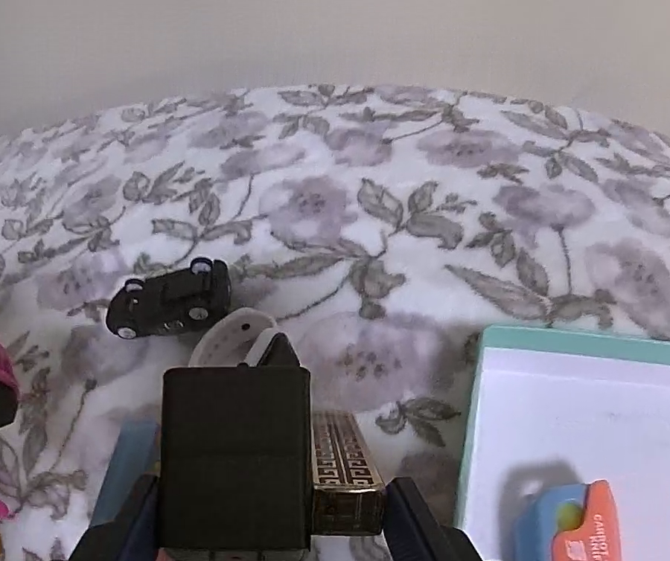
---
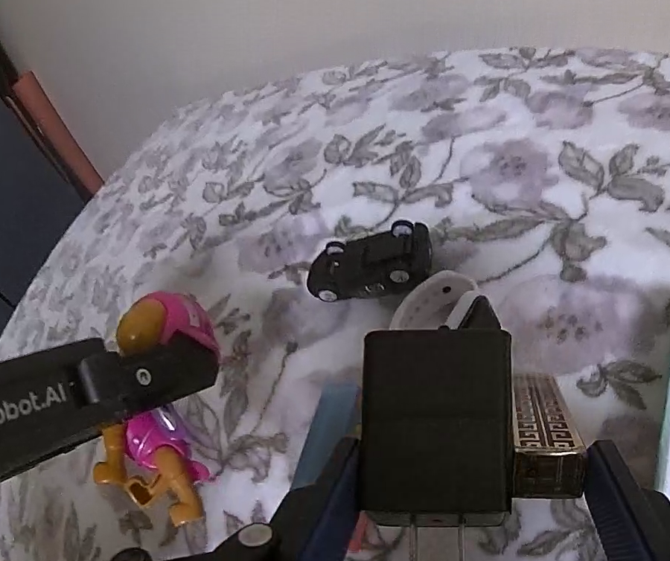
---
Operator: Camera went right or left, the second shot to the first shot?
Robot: right
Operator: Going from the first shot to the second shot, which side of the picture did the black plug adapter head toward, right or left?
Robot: right
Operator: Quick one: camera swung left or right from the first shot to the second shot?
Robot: left
